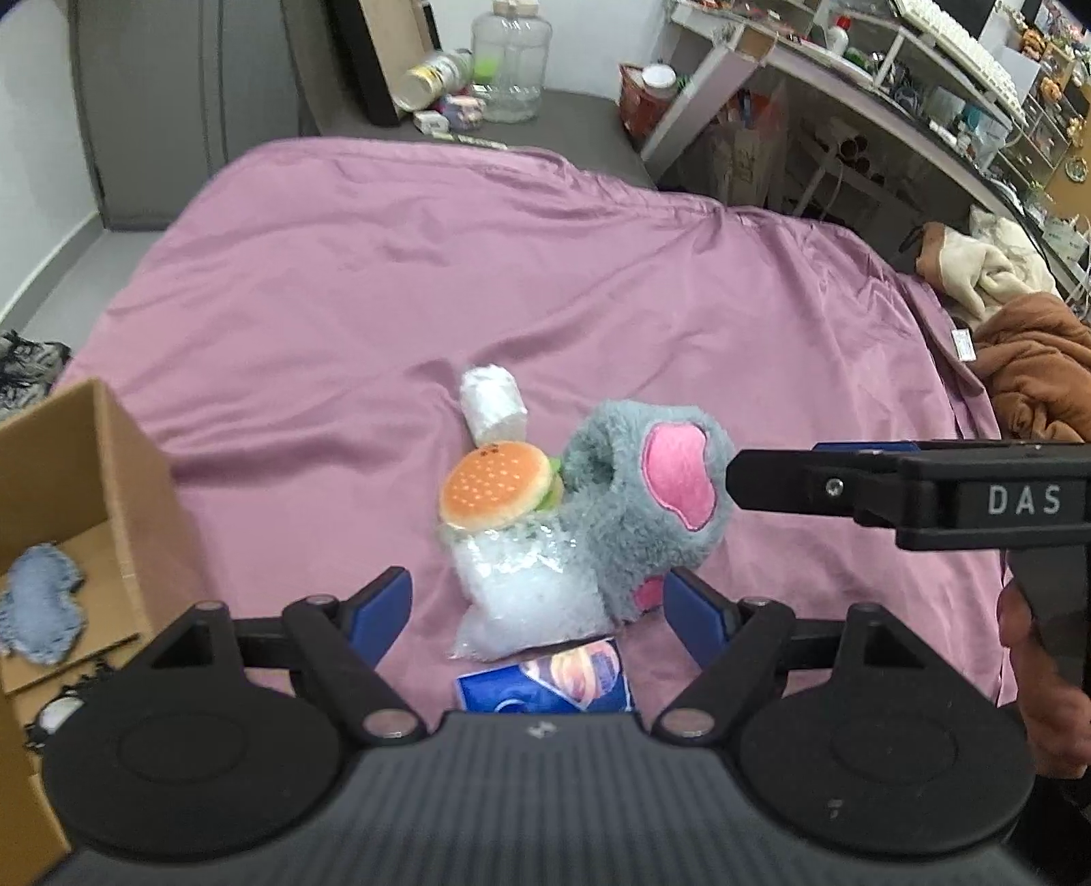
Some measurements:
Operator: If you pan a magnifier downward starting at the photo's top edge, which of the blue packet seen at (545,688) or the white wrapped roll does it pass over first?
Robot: the white wrapped roll
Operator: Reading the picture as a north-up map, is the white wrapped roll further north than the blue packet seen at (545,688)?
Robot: yes
